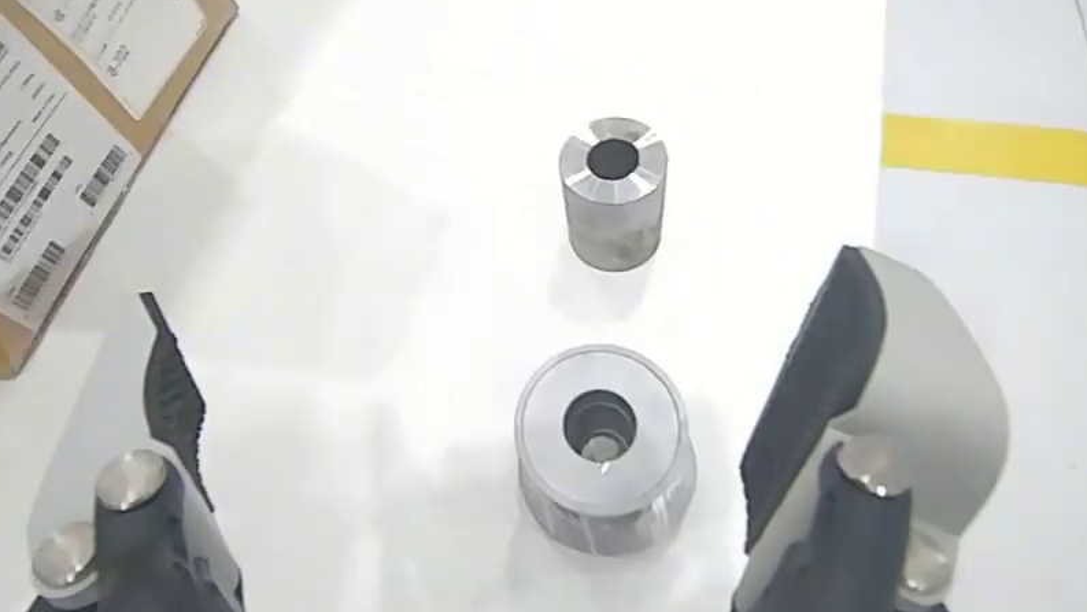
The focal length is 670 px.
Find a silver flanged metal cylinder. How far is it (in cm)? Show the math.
Pixel: (618, 165)
Opposite edges: (613, 117), (613, 271)
Span in pixels = 271 - 117 = 154 px
Actual span: about 6.1 cm
Distance = focal length * actual span / span in pixels = 670 * 6.1 / 154 = 26.5 cm
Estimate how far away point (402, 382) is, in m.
0.269
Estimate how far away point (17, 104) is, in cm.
28.2
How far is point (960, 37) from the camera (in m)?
1.019
